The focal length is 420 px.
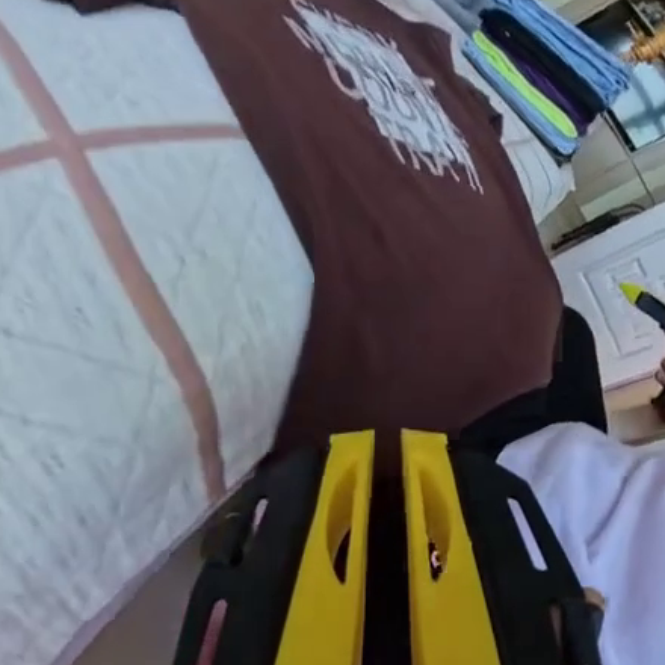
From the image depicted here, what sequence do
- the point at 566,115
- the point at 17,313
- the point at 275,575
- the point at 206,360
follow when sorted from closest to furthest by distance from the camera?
the point at 275,575 → the point at 17,313 → the point at 206,360 → the point at 566,115

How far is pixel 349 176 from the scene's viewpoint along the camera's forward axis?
1.038 ft

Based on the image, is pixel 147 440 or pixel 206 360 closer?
pixel 147 440

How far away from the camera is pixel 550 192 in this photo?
36.56 inches

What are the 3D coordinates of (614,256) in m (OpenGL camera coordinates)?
(1.704, 0.561, -2.299)

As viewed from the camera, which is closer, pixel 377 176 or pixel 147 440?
pixel 147 440

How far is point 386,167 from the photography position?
0.358 metres

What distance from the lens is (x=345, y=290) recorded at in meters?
0.281

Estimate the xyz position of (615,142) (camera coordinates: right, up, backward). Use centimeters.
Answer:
(246.6, 188.5, -323.5)

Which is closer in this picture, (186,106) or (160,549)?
(160,549)

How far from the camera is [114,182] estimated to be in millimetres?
187

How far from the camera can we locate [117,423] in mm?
158

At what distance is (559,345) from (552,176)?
56.1 cm

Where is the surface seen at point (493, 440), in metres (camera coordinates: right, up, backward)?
(0.161, -0.103, -0.395)

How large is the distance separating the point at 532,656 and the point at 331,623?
3.6cm

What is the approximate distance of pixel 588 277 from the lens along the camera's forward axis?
242.9 cm

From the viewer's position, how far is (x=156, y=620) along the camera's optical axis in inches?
23.22

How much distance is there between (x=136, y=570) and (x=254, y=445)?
9.6 cm

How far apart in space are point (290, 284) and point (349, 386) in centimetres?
7.8

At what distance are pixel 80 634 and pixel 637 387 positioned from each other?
9.904 ft

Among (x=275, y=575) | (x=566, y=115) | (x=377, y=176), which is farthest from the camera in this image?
(x=566, y=115)

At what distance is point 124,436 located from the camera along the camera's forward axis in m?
0.160

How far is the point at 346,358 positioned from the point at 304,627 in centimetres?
21.9
